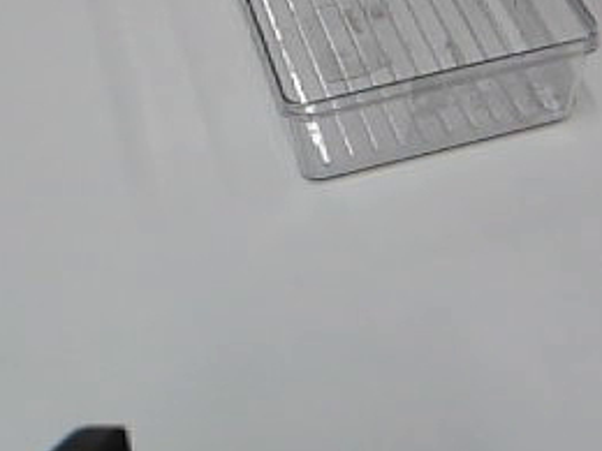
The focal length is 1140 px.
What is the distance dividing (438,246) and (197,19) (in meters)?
0.177

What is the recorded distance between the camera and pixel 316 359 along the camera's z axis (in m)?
0.421

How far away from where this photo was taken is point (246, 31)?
0.538 m

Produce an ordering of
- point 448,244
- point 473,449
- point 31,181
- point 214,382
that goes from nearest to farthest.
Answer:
point 473,449
point 214,382
point 448,244
point 31,181

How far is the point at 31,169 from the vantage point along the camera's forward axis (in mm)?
490

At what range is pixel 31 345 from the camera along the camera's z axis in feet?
1.426

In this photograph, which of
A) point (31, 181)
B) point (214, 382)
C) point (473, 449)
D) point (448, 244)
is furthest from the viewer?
point (31, 181)

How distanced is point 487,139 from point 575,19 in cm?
6.2

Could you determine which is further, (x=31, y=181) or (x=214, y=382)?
(x=31, y=181)

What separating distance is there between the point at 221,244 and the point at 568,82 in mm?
159

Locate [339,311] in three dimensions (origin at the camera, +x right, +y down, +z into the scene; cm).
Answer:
(1.5, 3.3, 43.4)

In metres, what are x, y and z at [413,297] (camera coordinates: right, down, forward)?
(0.043, 0.028, 0.435)

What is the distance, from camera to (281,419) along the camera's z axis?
40.6 cm

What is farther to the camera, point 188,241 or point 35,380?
point 188,241

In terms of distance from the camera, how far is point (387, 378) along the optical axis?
0.413 metres

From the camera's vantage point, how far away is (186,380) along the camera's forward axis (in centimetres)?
41.9

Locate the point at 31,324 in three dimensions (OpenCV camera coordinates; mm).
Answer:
(-101, 37, 441)

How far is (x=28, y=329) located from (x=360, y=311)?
124 mm

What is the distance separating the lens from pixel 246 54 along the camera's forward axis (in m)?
0.529

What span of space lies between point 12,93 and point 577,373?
10.93 inches

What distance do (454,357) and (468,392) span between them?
0.015 metres

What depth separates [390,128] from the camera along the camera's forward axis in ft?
1.526
